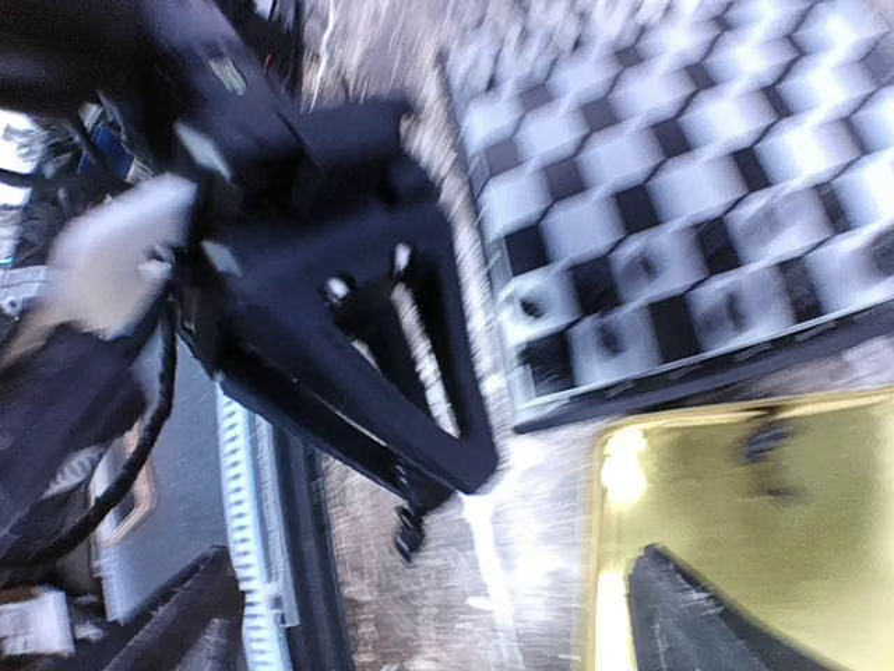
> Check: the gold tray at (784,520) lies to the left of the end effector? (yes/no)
No
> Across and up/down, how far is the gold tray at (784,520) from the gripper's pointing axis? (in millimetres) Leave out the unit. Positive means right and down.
(154, 55)
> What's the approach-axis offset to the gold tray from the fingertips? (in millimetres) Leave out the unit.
50
